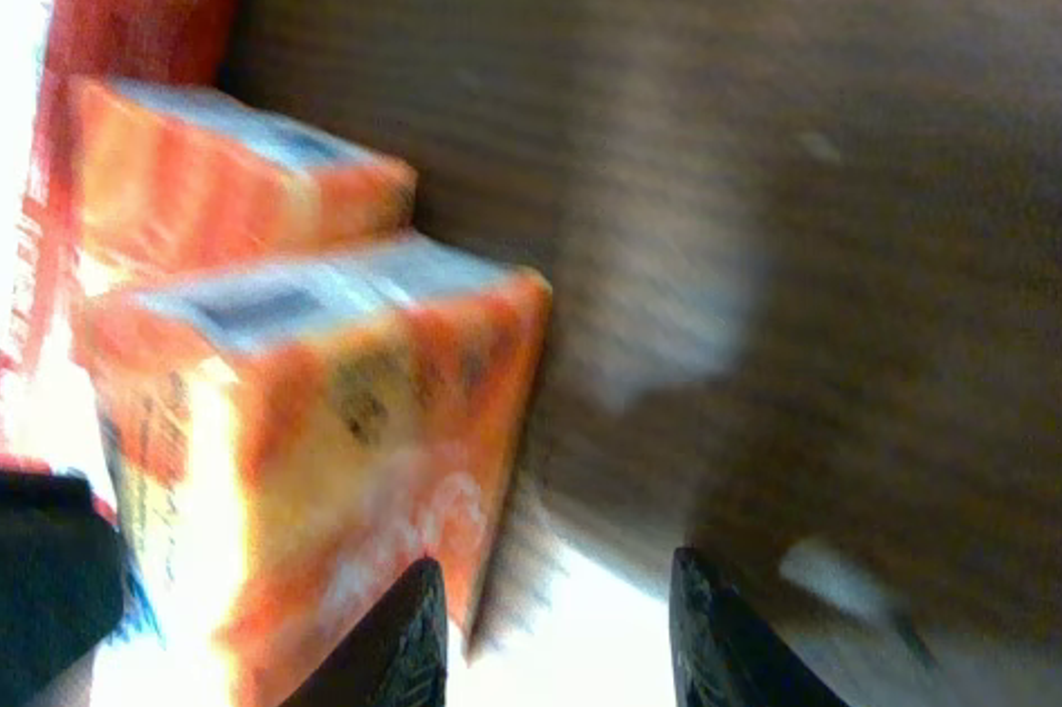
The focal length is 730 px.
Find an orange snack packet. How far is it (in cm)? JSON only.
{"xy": [310, 380], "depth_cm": 6.6}
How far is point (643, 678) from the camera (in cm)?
10.4
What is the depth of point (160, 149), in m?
0.101
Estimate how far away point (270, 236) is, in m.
0.093
